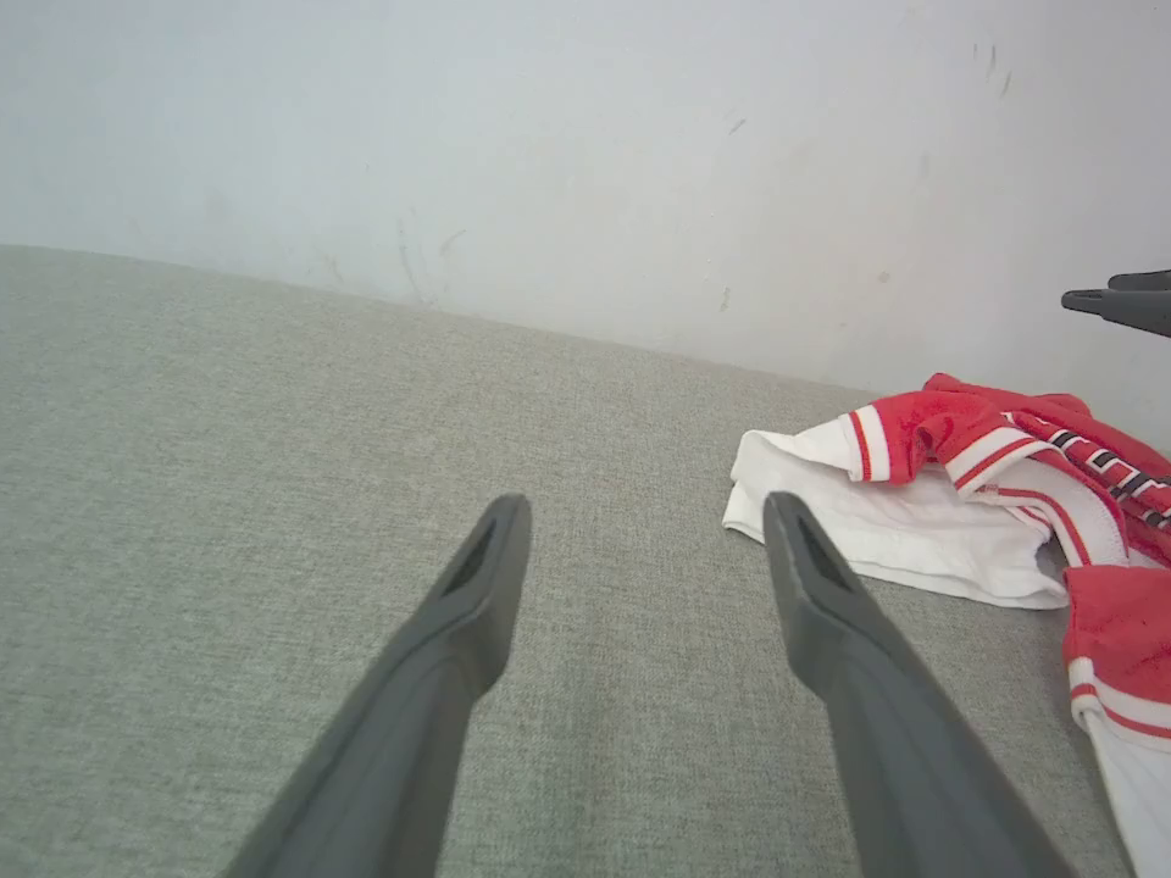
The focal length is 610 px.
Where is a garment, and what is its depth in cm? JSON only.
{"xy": [941, 544], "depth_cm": 25.0}
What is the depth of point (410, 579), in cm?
18.3
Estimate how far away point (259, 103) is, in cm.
42.1
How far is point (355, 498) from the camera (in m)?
0.21
